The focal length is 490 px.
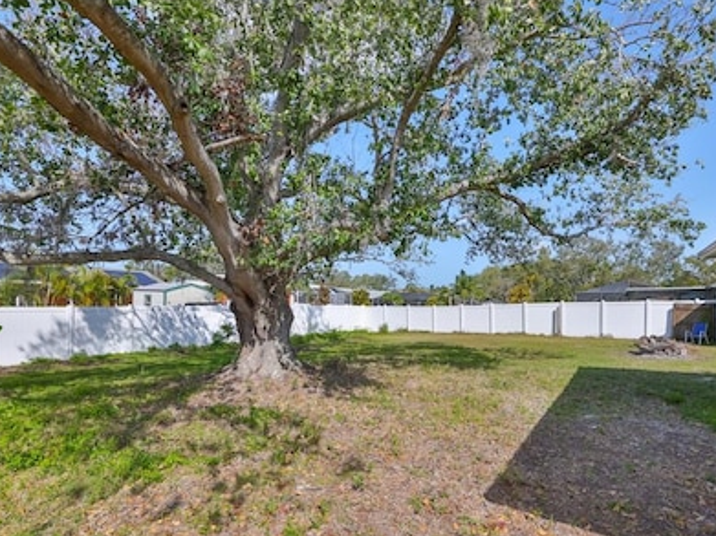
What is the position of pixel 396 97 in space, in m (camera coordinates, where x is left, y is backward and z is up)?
(-0.48, -5.99, 2.00)

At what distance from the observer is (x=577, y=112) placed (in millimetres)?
7168

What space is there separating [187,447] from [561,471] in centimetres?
351

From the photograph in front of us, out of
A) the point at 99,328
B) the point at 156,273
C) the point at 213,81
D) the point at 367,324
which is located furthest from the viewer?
the point at 156,273

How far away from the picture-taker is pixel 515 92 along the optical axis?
758 centimetres

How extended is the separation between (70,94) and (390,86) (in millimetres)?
3222

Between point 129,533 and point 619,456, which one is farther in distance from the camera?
point 619,456

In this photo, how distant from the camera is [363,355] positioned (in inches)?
480

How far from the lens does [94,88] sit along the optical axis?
5.67m

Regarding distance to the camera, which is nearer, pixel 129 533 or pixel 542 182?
pixel 129 533

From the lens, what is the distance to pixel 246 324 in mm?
7856

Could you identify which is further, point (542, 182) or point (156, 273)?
point (156, 273)

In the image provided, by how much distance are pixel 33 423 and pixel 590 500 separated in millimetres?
5925

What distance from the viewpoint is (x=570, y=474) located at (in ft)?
13.2

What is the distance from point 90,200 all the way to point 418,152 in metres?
5.21

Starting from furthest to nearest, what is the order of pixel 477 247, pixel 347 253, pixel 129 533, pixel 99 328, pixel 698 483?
pixel 99 328, pixel 477 247, pixel 347 253, pixel 698 483, pixel 129 533

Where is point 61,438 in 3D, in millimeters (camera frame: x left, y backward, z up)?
(3037, -5059, -1771)

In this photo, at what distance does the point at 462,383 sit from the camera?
807 centimetres

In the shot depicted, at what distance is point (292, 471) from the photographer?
416 cm

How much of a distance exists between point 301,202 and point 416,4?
8.16 feet

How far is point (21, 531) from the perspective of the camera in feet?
10.5

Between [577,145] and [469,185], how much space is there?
1.65 meters

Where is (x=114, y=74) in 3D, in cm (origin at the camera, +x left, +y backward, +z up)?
(272, -586, 216)
